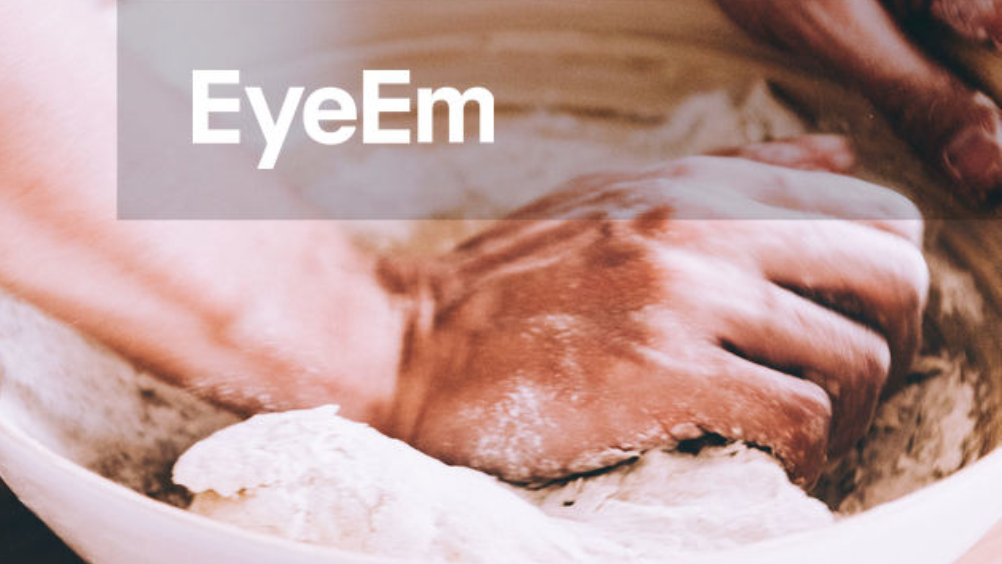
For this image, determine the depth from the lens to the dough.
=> 57.3cm
